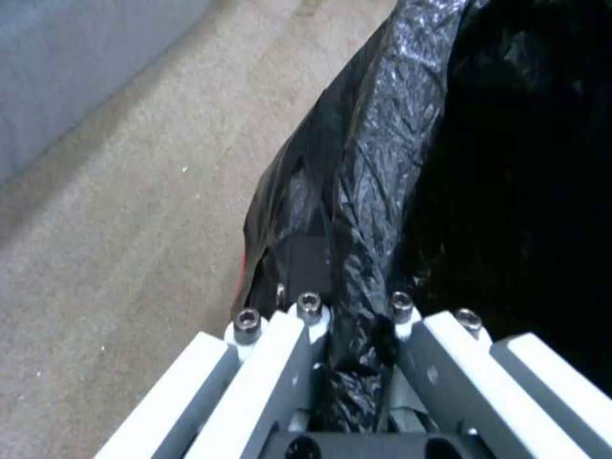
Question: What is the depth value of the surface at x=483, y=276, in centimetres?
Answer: 23.1 centimetres, roughly.

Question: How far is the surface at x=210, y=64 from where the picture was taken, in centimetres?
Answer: It's roughly 59.9 centimetres from the lens.

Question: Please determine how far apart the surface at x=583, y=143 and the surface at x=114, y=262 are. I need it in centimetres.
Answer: My estimate is 48.2 centimetres.

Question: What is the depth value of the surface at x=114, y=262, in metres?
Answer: About 0.414 metres from the camera.

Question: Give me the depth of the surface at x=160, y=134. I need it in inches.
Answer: I'd say 19.9 inches.

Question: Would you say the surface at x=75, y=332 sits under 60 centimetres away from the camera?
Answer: yes

